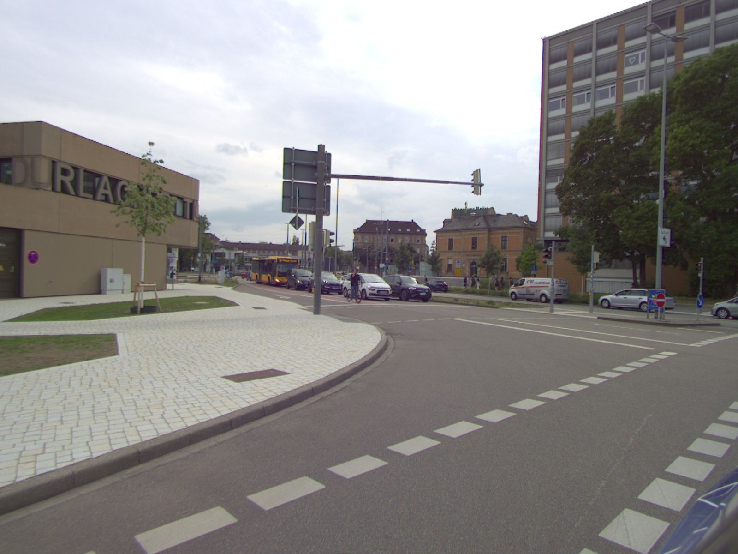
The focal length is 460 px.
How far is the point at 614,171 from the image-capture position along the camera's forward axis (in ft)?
130

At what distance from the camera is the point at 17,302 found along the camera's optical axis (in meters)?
16.6

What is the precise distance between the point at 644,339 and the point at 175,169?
27.2 metres

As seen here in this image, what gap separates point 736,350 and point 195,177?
30.3 meters

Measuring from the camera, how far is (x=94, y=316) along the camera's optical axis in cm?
1452

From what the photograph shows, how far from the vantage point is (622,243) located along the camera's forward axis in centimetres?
4487

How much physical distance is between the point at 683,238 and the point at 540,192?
1469 inches

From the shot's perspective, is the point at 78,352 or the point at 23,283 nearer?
the point at 78,352

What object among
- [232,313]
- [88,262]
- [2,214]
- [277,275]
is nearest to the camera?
[232,313]

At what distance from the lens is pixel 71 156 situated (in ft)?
68.8

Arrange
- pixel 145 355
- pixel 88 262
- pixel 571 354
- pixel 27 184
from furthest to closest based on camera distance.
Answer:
pixel 88 262
pixel 27 184
pixel 571 354
pixel 145 355

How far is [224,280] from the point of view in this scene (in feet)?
152

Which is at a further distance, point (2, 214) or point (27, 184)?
point (27, 184)

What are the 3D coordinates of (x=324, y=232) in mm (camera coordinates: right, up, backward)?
(-1730, 1643, -17584)

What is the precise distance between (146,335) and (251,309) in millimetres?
6521

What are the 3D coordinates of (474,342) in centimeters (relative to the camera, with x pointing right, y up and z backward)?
(240, -143, -1061)

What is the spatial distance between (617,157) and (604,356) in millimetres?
35174

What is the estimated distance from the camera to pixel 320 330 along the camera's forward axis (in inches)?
454

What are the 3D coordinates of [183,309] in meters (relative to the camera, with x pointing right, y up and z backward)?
(-6.92, -1.17, -16.77)

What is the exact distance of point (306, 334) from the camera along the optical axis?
1084 cm

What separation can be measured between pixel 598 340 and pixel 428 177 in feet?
34.1

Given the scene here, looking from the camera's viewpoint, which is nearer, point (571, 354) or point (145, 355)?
point (145, 355)

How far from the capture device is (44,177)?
1952 cm
